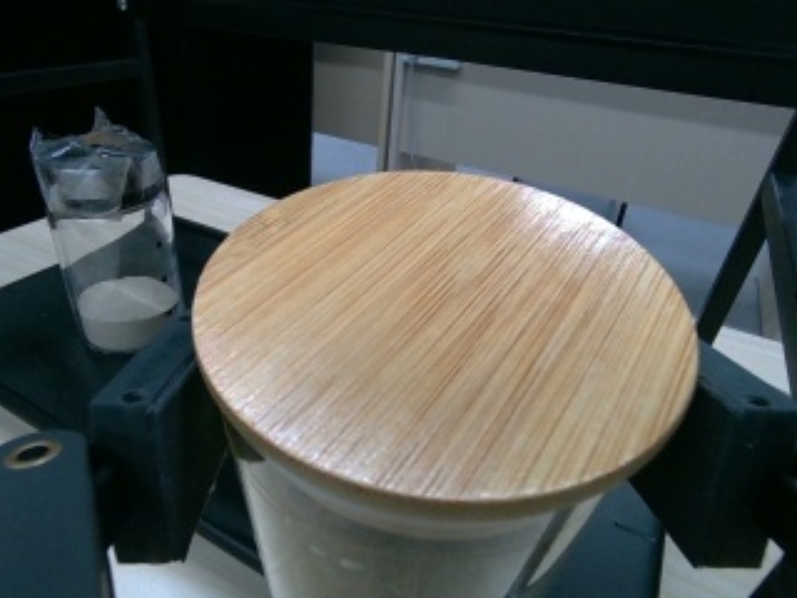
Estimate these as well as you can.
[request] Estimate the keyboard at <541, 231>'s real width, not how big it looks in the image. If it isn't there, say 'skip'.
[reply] skip
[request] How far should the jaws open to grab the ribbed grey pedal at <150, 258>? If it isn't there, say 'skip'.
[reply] skip
[request] Is a bamboo lid in the frame? (Y/N)
[reply] Y
